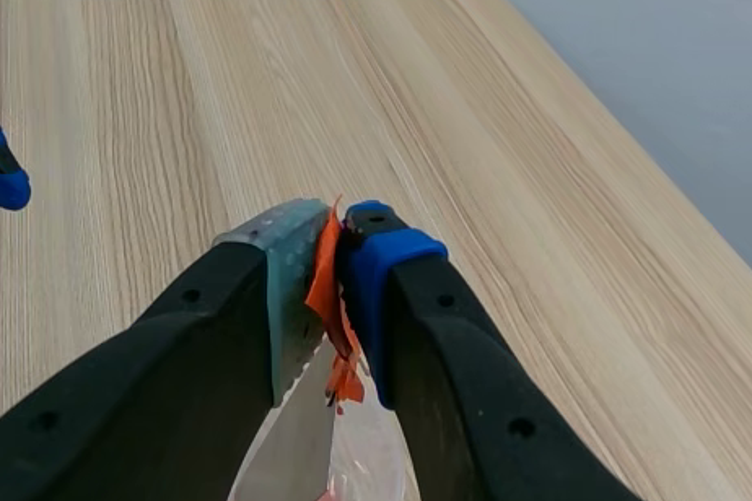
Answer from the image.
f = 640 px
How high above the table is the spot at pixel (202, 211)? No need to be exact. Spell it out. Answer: zero inches
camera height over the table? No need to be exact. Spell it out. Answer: fourteen inches
